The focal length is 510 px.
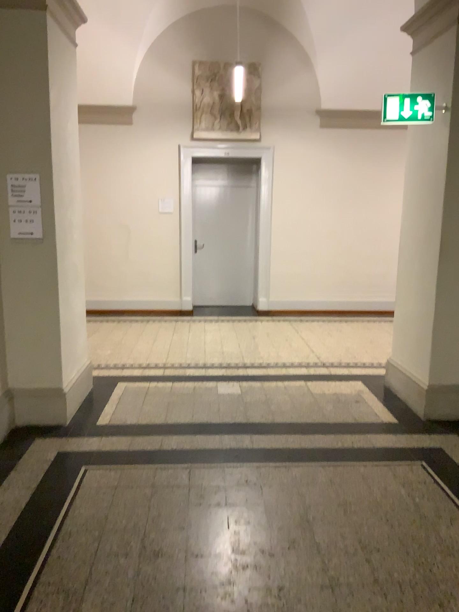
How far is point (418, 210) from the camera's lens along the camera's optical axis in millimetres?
4004

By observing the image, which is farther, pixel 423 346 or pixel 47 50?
pixel 423 346

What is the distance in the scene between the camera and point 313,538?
2.38 meters

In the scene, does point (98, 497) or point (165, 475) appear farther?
point (165, 475)

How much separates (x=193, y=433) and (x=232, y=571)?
4.43 feet

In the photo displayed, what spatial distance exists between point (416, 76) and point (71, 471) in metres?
3.65

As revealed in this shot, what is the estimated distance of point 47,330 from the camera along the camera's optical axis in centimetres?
359

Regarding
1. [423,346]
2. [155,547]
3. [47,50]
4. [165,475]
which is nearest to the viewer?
[155,547]

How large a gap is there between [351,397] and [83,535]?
2.46m

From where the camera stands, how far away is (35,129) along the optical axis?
3.36m

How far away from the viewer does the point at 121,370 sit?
477 cm

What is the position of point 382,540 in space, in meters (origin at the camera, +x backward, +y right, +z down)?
(-2.37, 0.72, 1.12)

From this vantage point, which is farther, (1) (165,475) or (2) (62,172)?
(2) (62,172)

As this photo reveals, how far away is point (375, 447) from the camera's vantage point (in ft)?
10.8

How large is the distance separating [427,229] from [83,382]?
3.06m

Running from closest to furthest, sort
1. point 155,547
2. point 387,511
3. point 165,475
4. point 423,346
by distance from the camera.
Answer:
point 155,547, point 387,511, point 165,475, point 423,346

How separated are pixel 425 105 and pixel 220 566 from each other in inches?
127

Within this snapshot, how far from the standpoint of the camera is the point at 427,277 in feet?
13.0

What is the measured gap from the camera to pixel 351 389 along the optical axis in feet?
14.2

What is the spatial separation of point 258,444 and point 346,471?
0.59 metres

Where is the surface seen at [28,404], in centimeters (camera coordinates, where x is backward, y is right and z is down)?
(-362, -142, 74)

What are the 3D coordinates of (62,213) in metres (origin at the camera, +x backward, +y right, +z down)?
(-3.51, -1.15, -0.60)

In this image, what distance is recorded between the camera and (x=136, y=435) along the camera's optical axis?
342 centimetres
